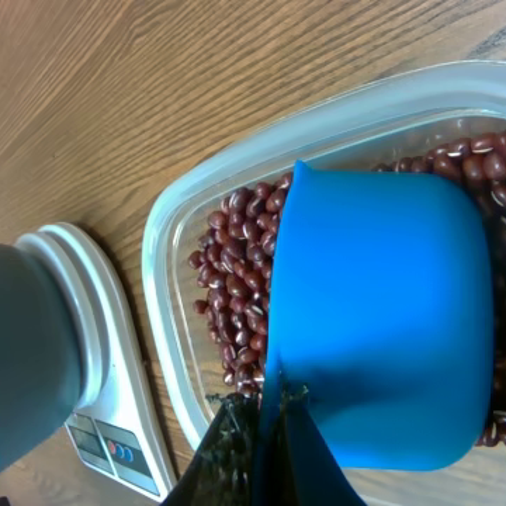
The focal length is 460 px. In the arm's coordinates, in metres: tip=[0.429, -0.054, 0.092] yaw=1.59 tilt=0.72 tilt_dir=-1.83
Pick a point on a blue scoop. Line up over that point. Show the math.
Blue scoop: at (381, 329)
Spot straight below the gripper: (308, 395)
Offset right in the picture ≈ 0.012 m
Offset up in the picture ≈ 0.016 m
Picture right, in the arm's axes = (cos(yaw), sin(yaw)) = (cos(1.59), sin(1.59)) = (-0.019, 1.000)
Picture up, in the arm's axes = (-sin(yaw), cos(yaw)) = (-1.000, -0.019)
Move = offset right × picture right + offset up × picture up = 0.012 × (-0.019, 1.000) + 0.016 × (-1.000, -0.019) = (-0.016, 0.012) m
Goal = tip + move = (0.429, -0.054) + (-0.016, 0.012) = (0.413, -0.042) m
Distance to move = √((-0.016)² + 0.012²) = 0.02000 m
Lined up to begin with (within 0.02 m)? 0.02000 ≥ 0.02, so no
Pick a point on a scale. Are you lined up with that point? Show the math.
Scale: at (113, 423)
Spot straight below the gripper: (308, 395)
Offset right in the picture ≈ -0.238 m
Offset up in the picture ≈ -0.157 m
Picture right, in the arm's axes = (cos(yaw), sin(yaw)) = (cos(1.59), sin(1.59)) = (-0.019, 1.000)
Picture up, in the arm's axes = (-sin(yaw), cos(yaw)) = (-1.000, -0.019)
Move = offset right × picture right + offset up × picture up = -0.238 × (-0.019, 1.000) + (-0.157) × (-1.000, -0.019) = (0.162, -0.235) m
Goal = tip + move = (0.429, -0.054) + (0.162, -0.235) = (0.591, -0.289) m
Distance to move = √(0.162² + (-0.235)²) = 0.285 m
Lined up (within 0.02 m)? 0.285 ≥ 0.02, so no
